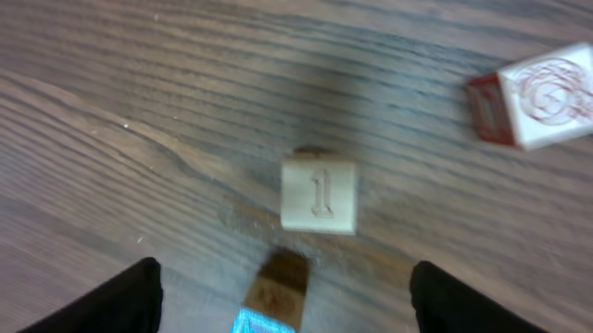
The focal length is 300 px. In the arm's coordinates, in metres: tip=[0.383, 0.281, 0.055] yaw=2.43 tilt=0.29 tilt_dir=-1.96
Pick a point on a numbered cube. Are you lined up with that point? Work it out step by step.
Numbered cube: pixel (320, 176)
Going straight down, the gripper lands at: (300, 238)
Error right in the image: about 0.008 m
Error up in the image: about 0.026 m
Image right, in the arm's axes = (cos(yaw), sin(yaw)) = (cos(2.43), sin(2.43)) = (-0.757, 0.653)
Image up, in the arm's axes = (-sin(yaw), cos(yaw)) = (-0.653, -0.757)
Move = error right * image right + error up * image up = 0.008 * (-0.757, 0.653) + 0.026 * (-0.653, -0.757) = (-0.023, -0.014) m
Target = tip + move = (0.383, 0.281) + (-0.023, -0.014) = (0.360, 0.267) m
Length of the move = sqrt((-0.023)^2 + (-0.014)^2) = 0.027 m
Lined up (within 0.02 m)? 0.027 >= 0.02, so no
